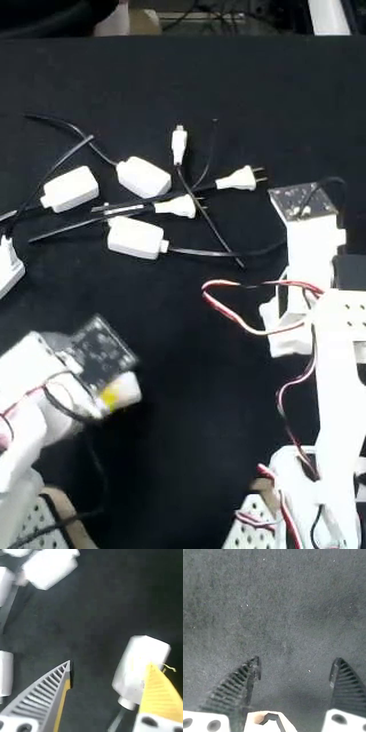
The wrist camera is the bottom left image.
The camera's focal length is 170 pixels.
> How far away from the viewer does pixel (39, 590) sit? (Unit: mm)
198mm.
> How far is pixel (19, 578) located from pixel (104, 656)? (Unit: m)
0.142m.
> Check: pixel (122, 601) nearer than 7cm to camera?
No.
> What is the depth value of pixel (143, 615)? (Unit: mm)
163mm.
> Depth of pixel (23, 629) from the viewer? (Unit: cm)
19.8cm.
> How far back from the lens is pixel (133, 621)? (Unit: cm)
16.5cm.
